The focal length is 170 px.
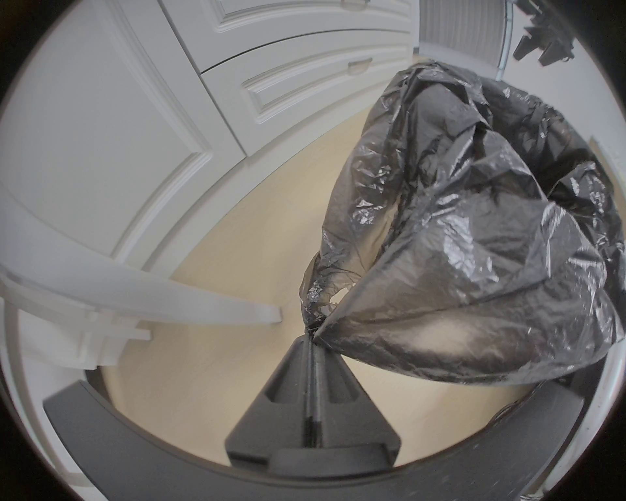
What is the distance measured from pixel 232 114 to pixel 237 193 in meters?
0.17

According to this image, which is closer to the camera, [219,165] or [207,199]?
[219,165]

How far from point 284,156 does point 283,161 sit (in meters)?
0.02

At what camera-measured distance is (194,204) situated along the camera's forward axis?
292 millimetres

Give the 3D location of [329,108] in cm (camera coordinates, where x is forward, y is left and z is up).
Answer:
(36.6, -4.4, 37.8)

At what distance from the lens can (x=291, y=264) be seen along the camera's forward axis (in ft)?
0.98

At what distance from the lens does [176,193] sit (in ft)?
0.81

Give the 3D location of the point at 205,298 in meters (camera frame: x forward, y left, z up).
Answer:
(0.117, 0.084, -0.037)

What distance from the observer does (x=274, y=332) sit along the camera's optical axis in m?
0.26

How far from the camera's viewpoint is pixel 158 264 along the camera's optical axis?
0.30m

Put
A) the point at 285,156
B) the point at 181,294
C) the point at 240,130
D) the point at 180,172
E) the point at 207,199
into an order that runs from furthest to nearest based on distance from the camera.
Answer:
1. the point at 285,156
2. the point at 207,199
3. the point at 240,130
4. the point at 180,172
5. the point at 181,294

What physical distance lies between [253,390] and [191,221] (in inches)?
13.68

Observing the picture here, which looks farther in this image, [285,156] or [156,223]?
[285,156]

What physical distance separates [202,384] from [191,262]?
267 millimetres

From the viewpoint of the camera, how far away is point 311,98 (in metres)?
0.31

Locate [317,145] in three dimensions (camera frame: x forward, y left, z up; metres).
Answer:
(0.411, -0.013, 0.284)

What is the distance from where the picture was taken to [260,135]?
0.29 m

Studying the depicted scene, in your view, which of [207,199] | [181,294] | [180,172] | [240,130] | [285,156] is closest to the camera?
[181,294]

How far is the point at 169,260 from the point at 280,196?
0.983 feet

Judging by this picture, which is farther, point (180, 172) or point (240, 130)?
point (240, 130)

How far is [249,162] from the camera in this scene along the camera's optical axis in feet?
1.07

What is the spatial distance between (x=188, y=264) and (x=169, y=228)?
10.4 cm

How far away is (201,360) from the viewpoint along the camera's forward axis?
10.13 inches
